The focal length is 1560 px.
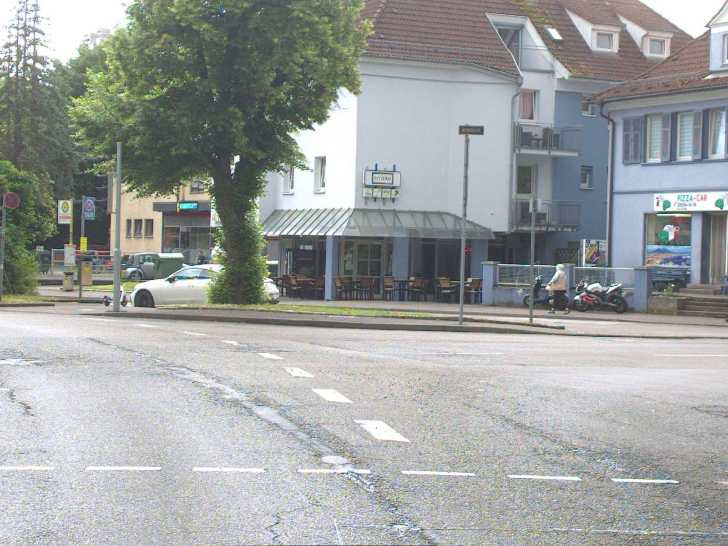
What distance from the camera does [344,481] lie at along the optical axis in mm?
10159

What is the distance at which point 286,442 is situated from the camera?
39.8 feet

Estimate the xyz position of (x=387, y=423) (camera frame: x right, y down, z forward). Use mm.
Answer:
(206, 1319, 13767)

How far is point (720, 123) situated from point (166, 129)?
831 inches

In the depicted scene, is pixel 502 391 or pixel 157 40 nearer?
pixel 502 391

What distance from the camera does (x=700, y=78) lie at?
170 feet

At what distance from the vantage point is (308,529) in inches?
329

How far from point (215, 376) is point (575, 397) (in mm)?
4181

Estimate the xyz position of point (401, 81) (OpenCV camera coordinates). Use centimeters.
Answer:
(136, -693, 5688)

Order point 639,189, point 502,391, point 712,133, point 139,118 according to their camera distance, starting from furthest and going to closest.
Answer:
point 639,189 → point 712,133 → point 139,118 → point 502,391

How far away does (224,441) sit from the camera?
12110 millimetres

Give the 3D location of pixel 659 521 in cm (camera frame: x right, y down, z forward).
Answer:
(170, 142, 900)

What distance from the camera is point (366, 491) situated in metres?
9.74

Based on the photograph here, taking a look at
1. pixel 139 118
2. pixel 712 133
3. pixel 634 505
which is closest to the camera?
pixel 634 505

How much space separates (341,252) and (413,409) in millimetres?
43181

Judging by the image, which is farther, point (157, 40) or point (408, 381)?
point (157, 40)

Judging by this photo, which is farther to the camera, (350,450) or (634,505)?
(350,450)

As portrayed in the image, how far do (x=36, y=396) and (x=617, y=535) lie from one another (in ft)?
27.7

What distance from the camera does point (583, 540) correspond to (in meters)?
8.35

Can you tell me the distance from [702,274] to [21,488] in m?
43.9

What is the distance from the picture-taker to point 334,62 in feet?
112

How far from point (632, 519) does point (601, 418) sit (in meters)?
6.04

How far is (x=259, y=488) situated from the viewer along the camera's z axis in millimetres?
9794
